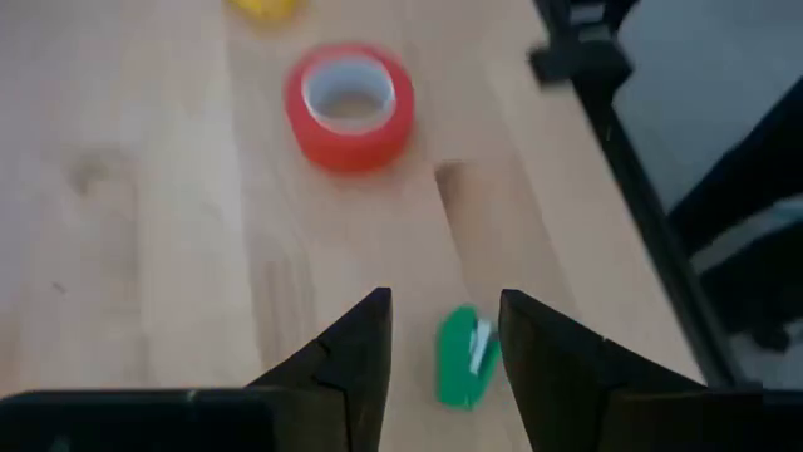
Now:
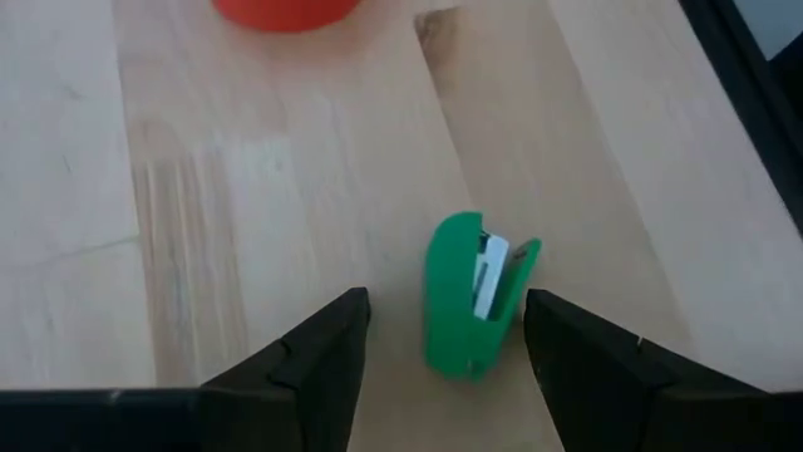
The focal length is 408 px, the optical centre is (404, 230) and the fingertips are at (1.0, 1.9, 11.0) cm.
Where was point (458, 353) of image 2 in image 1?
[459, 392]
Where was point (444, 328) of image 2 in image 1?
[450, 377]
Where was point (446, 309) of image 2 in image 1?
[451, 365]
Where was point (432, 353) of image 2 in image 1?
[441, 393]
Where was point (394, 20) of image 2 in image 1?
[421, 169]
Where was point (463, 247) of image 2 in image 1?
[463, 326]
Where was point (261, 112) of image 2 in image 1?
[332, 228]
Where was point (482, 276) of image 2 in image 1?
[474, 345]
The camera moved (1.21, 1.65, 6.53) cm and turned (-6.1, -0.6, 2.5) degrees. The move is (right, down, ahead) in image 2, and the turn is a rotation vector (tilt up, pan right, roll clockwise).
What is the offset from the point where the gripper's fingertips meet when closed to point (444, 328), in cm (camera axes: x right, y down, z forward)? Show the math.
Match in image 1: (450, 377)
Lens distortion: small
Corrected for the turn = (450, 377) rotated by (6.1, 0.6, -2.5) degrees = (458, 328)
Shift in x = 458 - 444 = 14 px
Pixels from centre = 458 - 404 = 54 px
Depth = (focal length · move right - pixels from centre · move ahead) / shift = (408 · 1.21 - 54 · 6.53) / 14 = (493.68 - 352.62) / 14 = 141.06 / 14 = 10.1 cm
Right of the camera = (x - centre x) · depth / focal length = (444 - 404) · 10.1 / 408 = 1.0 cm
Down from the camera = (y - centre y) · depth / focal length = (328 - 230) · 10.1 / 408 = 2.4 cm
Offset = (right, down, depth) - fingertips = (1.0, 2.4, 10.1) - (1.0, 1.9, 11.0) = (0.0, 0.5, -0.9) cm
Between the fingers? yes
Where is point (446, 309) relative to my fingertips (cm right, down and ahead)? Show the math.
Match in image 1: (451, 365)
Lens distortion: small
Corrected for the turn = (451, 365) rotated by (6.1, 0.6, -2.5) degrees = (459, 316)
Shift in x = 459 - 446 = 13 px
Pixels from centre = 459 - 404 = 55 px
Depth = (focal length · move right - pixels from centre · move ahead) / shift = (408 · 1.21 - 55 · 6.53) / 13 = (493.68 - 359.15) / 13 = 134.53 / 13 = 10.3 cm
Right of the camera = (x - centre x) · depth / focal length = (446 - 404) · 10.3 / 408 = 1.1 cm
Down from the camera = (y - centre y) · depth / focal length = (309 - 230) · 10.3 / 408 = 2.0 cm
Offset = (right, down, depth) - fingertips = (1.1, 2.0, 10.3) - (1.0, 1.9, 11.0) = (0.1, 0.1, -0.7) cm
Between the fingers? yes
